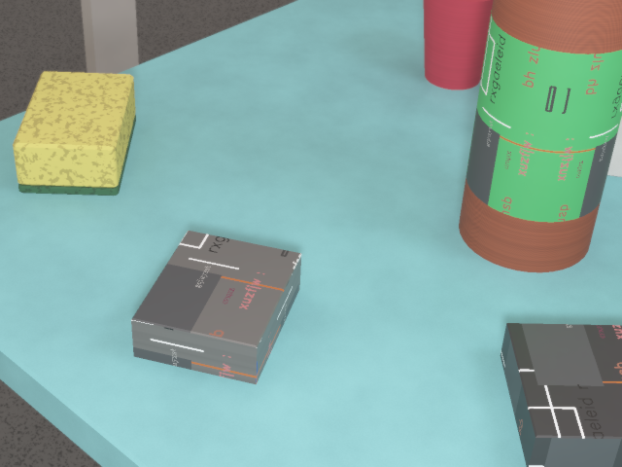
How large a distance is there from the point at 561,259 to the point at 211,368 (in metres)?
0.241

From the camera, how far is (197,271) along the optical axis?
2.076 feet

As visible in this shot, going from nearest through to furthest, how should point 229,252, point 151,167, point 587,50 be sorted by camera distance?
point 587,50
point 229,252
point 151,167

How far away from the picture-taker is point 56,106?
0.759 metres

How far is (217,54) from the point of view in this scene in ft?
3.013

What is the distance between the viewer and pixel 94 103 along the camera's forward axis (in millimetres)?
764

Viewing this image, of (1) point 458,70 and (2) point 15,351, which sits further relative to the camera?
(1) point 458,70

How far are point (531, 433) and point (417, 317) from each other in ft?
0.404

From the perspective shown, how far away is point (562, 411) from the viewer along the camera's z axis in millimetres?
558

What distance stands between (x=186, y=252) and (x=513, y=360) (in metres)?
0.202

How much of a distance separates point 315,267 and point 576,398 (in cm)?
19.5

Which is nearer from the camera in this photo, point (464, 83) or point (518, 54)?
point (518, 54)

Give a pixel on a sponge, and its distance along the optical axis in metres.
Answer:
(76, 134), 0.730 metres

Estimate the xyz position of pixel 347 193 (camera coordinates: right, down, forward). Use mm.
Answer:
(26, -28, 758)

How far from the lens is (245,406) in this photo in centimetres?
58.7

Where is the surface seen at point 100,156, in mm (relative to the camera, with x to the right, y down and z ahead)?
(-140, -52, 723)

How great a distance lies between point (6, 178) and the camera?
754mm

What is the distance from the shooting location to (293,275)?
0.640 m
